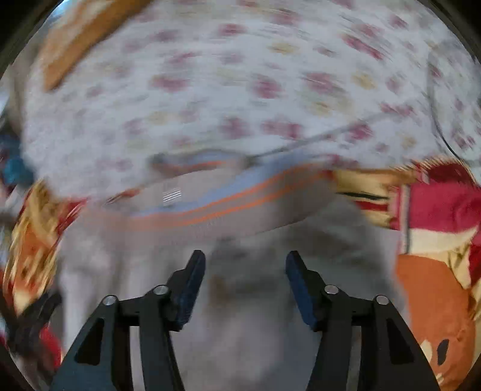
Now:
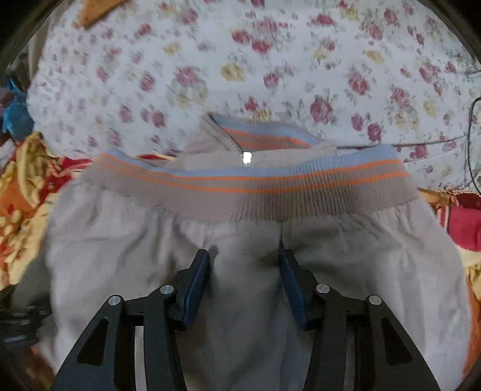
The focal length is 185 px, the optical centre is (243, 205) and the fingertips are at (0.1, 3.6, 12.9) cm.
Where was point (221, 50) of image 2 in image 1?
[153, 97]
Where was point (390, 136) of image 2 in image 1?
[316, 128]
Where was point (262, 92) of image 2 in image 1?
[190, 126]
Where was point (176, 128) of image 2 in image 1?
[137, 169]
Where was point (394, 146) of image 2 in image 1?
[325, 136]
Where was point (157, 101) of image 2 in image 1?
[119, 150]
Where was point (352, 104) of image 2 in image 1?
[267, 111]
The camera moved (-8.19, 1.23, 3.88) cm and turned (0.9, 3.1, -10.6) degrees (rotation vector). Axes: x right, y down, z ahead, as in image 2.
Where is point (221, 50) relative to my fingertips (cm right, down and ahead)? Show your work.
In image 1: (153, 97)
Lens distortion: too large to triangulate
Depth by eye: about 15.7 cm
Right of the camera: about -2.6 cm
Down from the camera: about -18.1 cm
Offset = (right, down, depth) - fingertips = (-2.6, -18.1, 15.7) - (0.1, 3.6, 12.9) = (-2.7, -21.7, 2.8) cm
Would closing now pinch that exact spot? no
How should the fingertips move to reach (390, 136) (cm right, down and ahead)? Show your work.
In image 1: (316, 128)
Lens distortion: too large to triangulate
Depth by eye: about 15.4 cm
Right of the camera: about 17.1 cm
Down from the camera: about -8.1 cm
Offset = (right, down, depth) - fingertips = (17.1, -8.1, 15.4) - (0.1, 3.6, 12.9) = (17.0, -11.7, 2.5) cm
Would closing now pinch that exact spot? no
